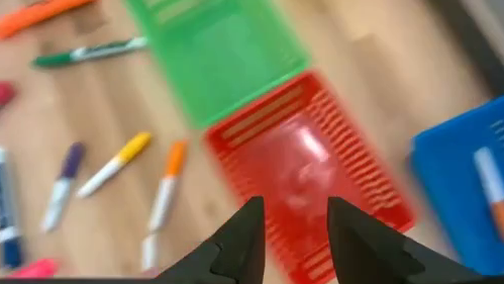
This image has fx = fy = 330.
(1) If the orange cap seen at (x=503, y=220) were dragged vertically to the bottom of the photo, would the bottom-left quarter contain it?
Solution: no
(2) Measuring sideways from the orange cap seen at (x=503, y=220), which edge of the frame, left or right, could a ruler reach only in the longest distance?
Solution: left
